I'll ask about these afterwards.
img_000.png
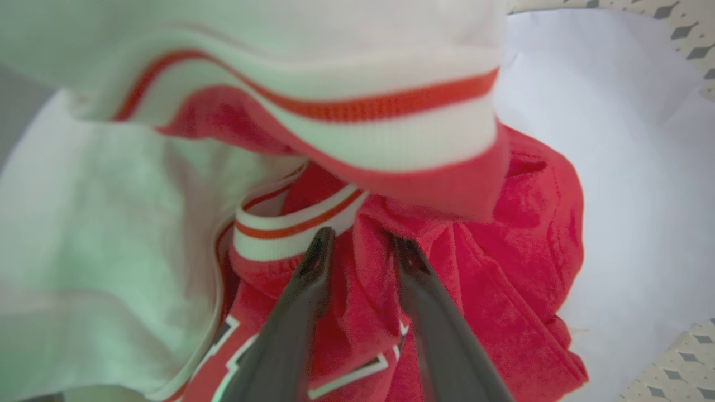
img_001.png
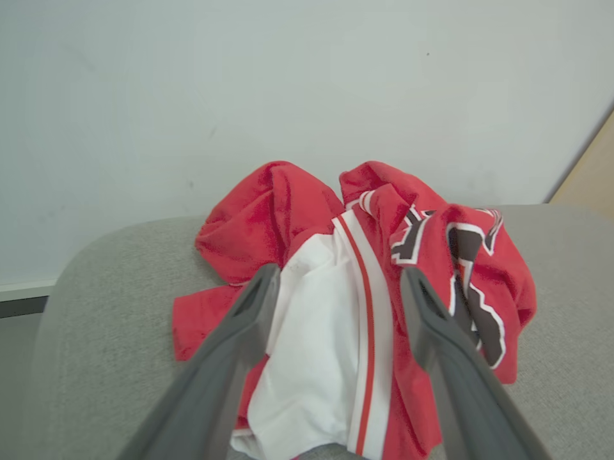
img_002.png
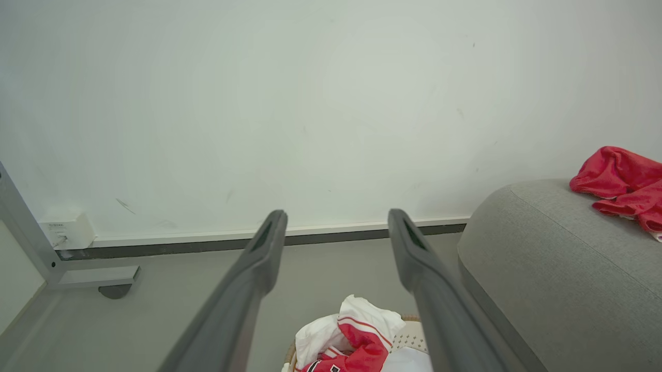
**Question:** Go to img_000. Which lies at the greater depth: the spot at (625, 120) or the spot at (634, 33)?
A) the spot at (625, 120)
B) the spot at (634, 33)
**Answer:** A) the spot at (625, 120)

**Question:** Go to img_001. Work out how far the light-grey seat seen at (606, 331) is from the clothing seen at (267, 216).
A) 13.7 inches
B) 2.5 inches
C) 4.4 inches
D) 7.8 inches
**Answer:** A) 13.7 inches

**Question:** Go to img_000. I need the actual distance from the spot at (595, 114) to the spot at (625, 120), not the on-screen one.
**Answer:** 0.6 inches

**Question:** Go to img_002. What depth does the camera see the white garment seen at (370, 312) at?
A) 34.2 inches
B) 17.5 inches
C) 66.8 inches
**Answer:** B) 17.5 inches

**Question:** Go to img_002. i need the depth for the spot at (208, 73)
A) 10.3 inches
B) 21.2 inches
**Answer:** B) 21.2 inches

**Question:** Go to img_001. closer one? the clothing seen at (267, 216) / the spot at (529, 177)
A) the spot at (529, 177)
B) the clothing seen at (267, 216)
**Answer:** B) the clothing seen at (267, 216)

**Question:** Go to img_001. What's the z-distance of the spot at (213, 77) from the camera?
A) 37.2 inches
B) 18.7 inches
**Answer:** B) 18.7 inches

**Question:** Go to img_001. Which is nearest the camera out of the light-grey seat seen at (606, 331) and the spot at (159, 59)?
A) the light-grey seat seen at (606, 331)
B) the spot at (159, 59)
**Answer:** A) the light-grey seat seen at (606, 331)

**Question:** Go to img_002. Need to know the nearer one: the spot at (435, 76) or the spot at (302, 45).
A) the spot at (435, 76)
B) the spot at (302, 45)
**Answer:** B) the spot at (302, 45)

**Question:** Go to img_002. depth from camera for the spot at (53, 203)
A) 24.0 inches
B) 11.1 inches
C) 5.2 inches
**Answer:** A) 24.0 inches

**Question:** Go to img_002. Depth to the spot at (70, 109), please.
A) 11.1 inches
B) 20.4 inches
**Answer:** B) 20.4 inches

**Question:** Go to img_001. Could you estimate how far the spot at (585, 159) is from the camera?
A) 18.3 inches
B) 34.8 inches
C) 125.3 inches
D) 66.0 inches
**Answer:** B) 34.8 inches

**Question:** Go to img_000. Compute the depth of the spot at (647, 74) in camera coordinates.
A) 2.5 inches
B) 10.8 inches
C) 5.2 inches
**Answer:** C) 5.2 inches

